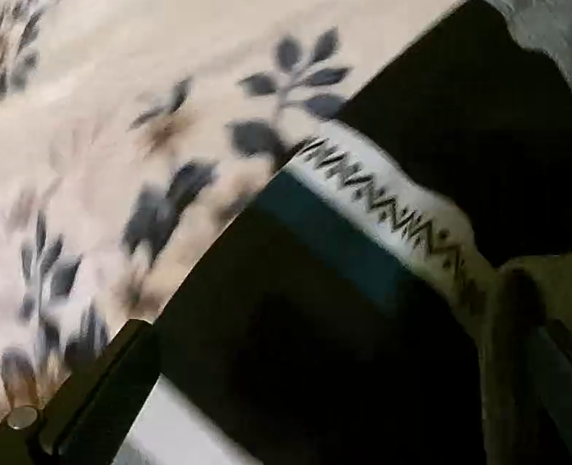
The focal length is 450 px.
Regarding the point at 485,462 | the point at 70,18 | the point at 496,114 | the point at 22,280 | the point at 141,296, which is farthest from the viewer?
the point at 70,18

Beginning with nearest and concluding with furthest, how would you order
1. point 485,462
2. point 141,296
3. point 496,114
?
point 485,462, point 496,114, point 141,296

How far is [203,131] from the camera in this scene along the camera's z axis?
20.0 centimetres

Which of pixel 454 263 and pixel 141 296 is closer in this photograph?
pixel 454 263

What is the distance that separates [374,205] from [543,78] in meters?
0.081

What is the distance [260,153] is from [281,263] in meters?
0.056

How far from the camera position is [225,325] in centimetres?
15.5

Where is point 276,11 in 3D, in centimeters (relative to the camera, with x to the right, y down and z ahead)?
(-0.7, -11.2, 20.8)

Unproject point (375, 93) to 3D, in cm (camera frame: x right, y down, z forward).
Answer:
(3.3, -5.1, 15.7)

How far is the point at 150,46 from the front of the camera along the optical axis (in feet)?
0.761

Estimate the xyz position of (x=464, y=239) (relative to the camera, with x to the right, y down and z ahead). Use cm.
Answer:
(5.7, 0.3, 13.5)

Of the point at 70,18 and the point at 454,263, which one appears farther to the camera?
the point at 70,18

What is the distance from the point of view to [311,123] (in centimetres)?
18.3

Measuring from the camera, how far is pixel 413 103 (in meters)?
0.149

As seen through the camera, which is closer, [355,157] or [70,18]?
[355,157]

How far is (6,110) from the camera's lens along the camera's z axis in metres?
0.272

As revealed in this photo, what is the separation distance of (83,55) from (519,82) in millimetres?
254

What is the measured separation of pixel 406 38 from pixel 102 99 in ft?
0.552

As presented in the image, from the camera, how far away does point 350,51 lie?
0.186 meters

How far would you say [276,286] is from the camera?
0.152 m

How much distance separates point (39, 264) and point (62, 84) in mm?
116

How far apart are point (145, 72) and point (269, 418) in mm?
185

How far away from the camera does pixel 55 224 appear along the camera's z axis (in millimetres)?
220
